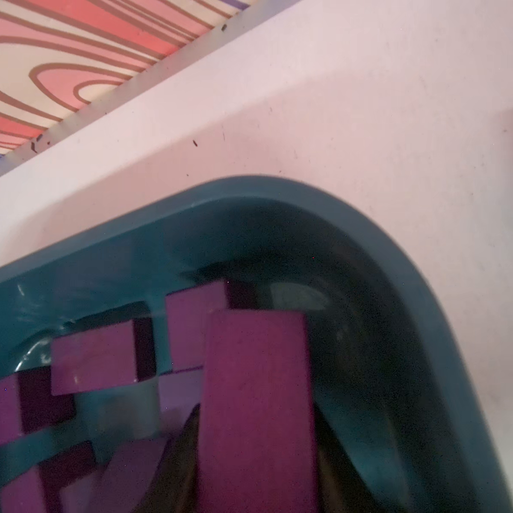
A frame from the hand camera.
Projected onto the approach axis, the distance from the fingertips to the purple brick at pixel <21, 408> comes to 0.036 m.
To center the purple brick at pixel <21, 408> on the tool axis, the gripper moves 0.121 m left and 0.044 m down.
